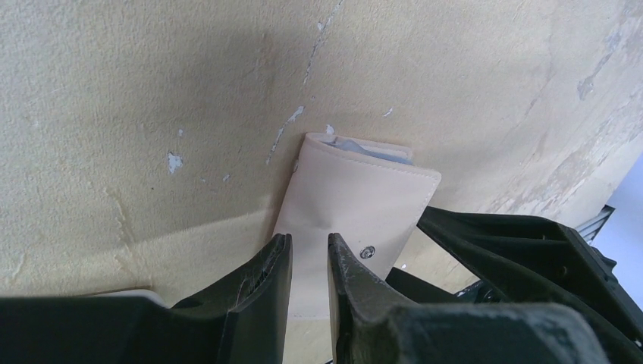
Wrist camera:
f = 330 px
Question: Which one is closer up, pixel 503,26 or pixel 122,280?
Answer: The closer one is pixel 122,280.

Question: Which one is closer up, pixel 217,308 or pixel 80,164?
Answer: The closer one is pixel 217,308.

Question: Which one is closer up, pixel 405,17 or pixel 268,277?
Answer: The closer one is pixel 268,277.

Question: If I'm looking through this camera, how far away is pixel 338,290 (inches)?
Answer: About 3.3 in from the camera.

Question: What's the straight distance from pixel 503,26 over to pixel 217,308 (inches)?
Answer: Just about 8.3 in.

